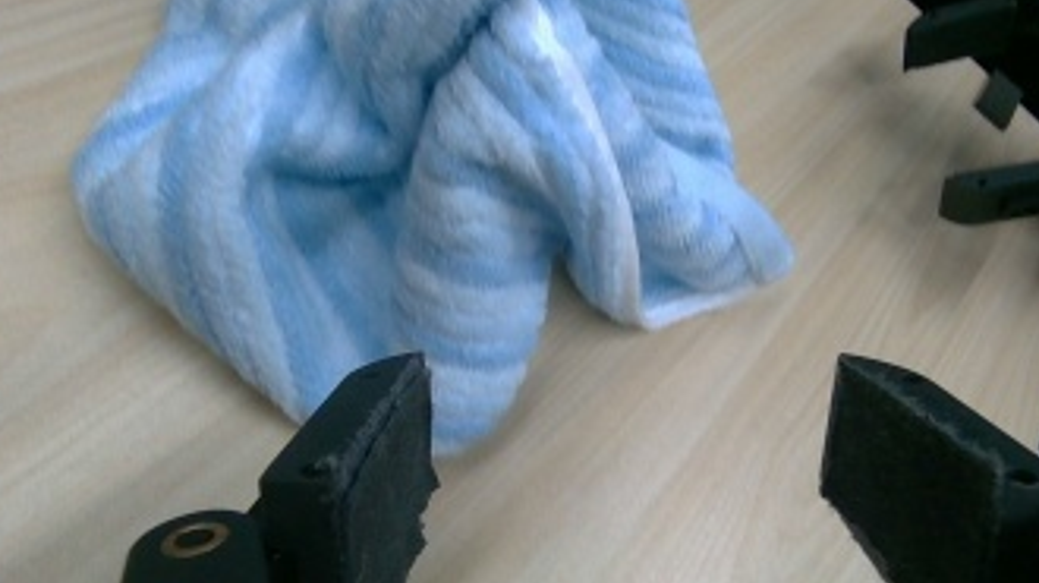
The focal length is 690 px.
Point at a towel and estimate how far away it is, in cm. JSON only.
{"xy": [423, 184], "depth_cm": 12.9}
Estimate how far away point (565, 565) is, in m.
0.17
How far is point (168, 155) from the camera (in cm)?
13.6
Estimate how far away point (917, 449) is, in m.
0.08
